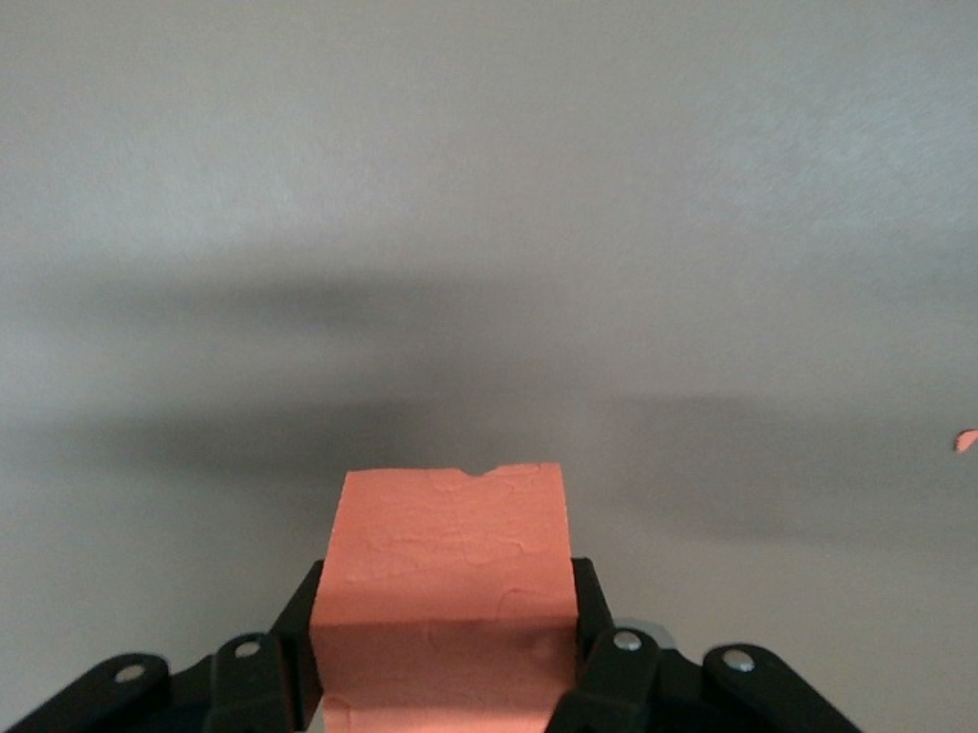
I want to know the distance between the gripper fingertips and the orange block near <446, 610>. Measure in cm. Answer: 4.3cm.
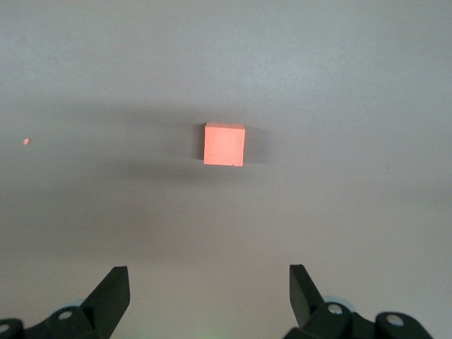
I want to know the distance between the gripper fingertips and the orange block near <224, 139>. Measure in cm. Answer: 28.3cm.
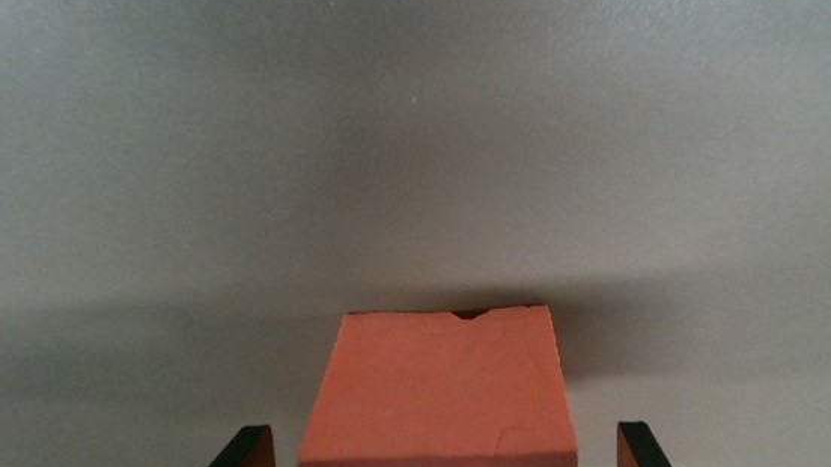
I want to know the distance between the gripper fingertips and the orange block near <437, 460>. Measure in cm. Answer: 3.8cm.
